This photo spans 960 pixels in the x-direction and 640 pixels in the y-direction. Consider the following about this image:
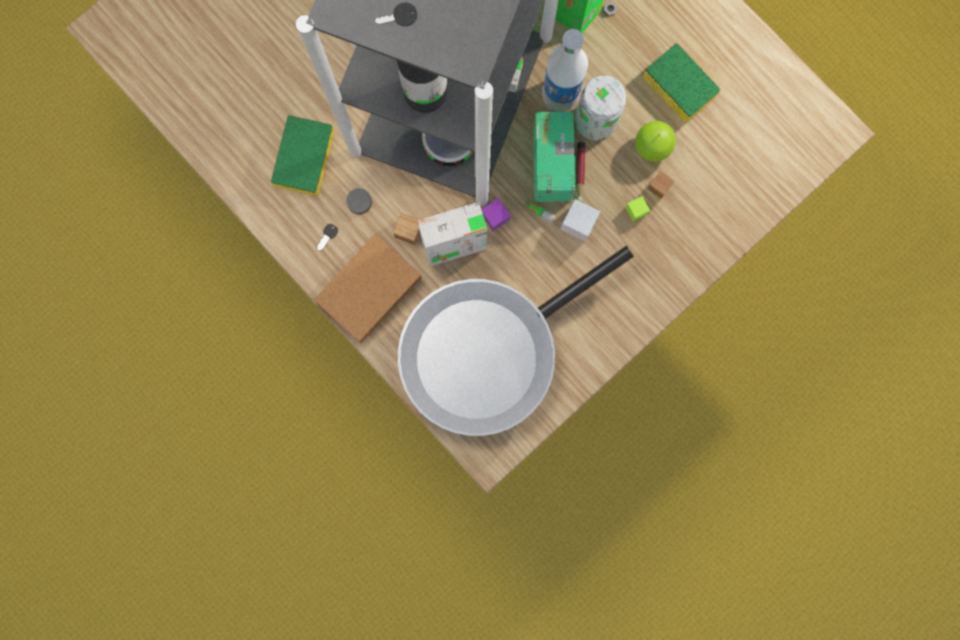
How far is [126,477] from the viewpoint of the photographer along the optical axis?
241.4 centimetres

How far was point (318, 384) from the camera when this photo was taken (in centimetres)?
244.2

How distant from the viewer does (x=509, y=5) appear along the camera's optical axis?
1235mm

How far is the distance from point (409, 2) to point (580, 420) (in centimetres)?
136.8

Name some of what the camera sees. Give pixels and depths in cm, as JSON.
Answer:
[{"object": "key", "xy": [328, 234], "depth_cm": 172.8}, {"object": "box", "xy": [554, 157], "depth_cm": 167.1}]

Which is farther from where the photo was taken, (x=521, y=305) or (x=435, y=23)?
(x=521, y=305)

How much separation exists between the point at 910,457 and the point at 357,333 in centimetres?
140.0

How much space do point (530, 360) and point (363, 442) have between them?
0.826 meters

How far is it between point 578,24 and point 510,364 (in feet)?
1.809

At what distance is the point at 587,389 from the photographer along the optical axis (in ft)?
5.581

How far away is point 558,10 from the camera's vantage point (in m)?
1.738

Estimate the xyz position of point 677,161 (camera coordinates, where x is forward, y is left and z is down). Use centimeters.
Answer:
(174.8, -31.7, -25.5)

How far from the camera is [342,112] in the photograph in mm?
1524

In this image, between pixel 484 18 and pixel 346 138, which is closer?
pixel 484 18

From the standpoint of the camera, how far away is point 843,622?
7.804 ft

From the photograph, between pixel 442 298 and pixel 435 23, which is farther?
pixel 442 298

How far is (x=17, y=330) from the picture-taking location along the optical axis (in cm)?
245.5

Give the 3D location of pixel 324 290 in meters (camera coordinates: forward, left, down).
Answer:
(1.687, 0.241, -0.046)
